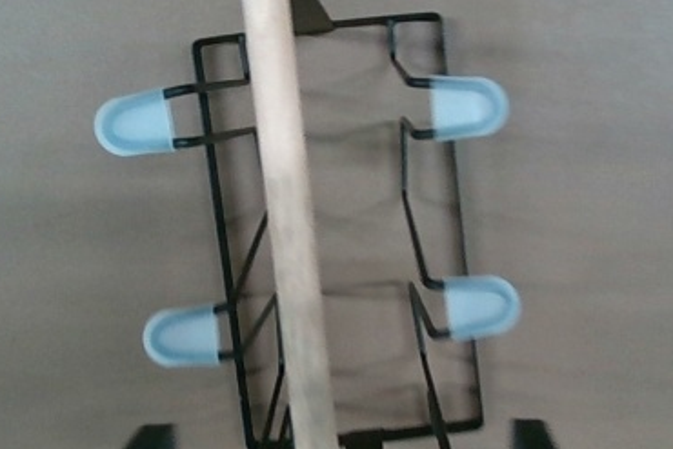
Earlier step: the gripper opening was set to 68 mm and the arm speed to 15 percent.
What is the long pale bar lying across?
The long pale bar lies across a black wire frame.

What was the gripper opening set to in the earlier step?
68 mm

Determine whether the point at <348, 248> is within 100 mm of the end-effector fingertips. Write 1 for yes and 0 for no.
0

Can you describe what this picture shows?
It shows a black wire frame with four light blue rounded tips, with a long pale bar running across it, against a plain greyish surface.

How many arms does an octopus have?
An octopus has eight arms.

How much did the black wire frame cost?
I can't tell the price of the frame from the photo.

